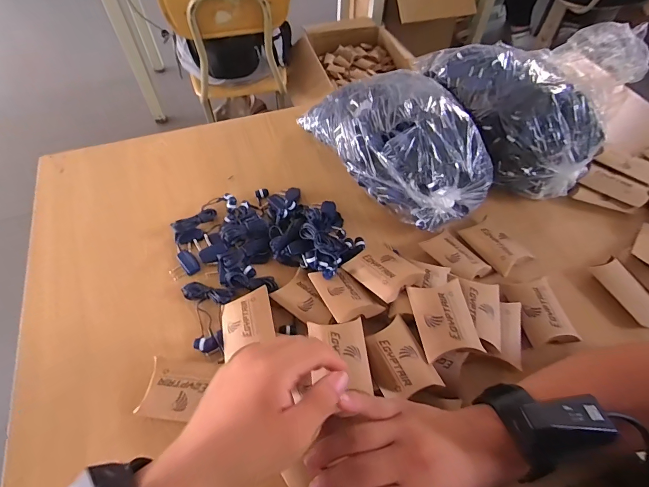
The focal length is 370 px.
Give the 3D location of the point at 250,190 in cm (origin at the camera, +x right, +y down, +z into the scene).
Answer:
(-10.5, -7.5, 52.2)

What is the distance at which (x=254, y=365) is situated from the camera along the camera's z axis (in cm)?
23.9

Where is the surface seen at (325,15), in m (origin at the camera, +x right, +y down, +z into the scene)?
(0.005, -1.437, 2.300)

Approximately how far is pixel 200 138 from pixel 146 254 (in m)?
0.230

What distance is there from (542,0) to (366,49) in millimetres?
1114

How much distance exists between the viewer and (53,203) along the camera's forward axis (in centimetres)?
50.1

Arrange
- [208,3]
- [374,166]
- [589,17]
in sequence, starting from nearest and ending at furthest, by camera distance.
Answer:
[374,166]
[208,3]
[589,17]

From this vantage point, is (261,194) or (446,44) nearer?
(261,194)

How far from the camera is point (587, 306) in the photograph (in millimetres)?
431

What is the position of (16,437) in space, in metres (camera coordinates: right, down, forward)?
(-0.284, 0.178, 0.336)

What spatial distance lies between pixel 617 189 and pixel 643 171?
5.8 centimetres

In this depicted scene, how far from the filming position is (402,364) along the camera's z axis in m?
0.347

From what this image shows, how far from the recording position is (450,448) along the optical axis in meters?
0.260

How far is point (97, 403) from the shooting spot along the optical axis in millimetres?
352

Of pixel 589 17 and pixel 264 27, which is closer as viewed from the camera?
pixel 264 27

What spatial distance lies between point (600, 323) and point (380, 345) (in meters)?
0.272

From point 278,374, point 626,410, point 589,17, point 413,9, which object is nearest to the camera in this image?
point 278,374

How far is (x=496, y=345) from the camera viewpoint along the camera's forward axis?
36.7 cm

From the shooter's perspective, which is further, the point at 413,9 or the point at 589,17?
the point at 589,17

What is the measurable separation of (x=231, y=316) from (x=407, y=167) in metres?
0.256

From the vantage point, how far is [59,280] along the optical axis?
0.423m

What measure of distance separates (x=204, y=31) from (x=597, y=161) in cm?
105.5

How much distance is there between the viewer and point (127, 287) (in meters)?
0.423
